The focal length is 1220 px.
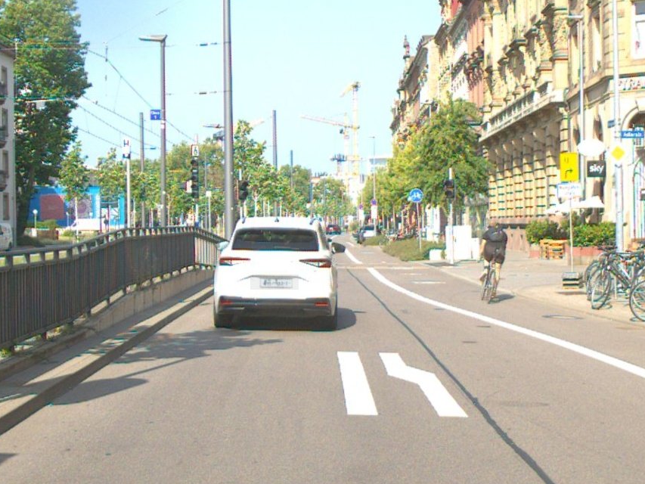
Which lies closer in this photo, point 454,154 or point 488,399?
point 488,399

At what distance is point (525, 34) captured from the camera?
62099 mm

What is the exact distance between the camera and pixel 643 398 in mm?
11301

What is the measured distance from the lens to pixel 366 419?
9844 mm

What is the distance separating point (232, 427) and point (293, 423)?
471mm

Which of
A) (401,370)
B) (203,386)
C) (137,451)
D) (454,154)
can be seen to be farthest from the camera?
(454,154)

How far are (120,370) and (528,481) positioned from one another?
6.18 meters

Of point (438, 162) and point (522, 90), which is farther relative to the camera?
point (522, 90)

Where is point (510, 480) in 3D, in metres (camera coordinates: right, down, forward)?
(1.14, 1.39, 7.48)

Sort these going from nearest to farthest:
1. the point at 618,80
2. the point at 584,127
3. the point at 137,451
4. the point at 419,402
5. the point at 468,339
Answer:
the point at 137,451 → the point at 419,402 → the point at 468,339 → the point at 618,80 → the point at 584,127

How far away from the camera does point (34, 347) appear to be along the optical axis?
1245 cm

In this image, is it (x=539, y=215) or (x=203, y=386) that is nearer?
(x=203, y=386)

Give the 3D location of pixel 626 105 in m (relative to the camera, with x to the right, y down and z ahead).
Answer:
(10.47, -4.48, 41.98)

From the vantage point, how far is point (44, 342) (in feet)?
42.5

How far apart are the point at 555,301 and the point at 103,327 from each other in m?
11.8

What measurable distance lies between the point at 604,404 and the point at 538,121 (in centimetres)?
4712

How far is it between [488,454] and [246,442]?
1.70 metres

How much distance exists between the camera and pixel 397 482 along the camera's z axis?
292 inches

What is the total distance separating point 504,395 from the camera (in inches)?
446

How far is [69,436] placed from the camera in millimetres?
8720

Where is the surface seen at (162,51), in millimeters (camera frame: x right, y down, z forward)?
(-3224, -3671, 24524)

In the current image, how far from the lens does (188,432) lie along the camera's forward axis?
8.99 m

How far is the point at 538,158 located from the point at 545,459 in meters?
50.4
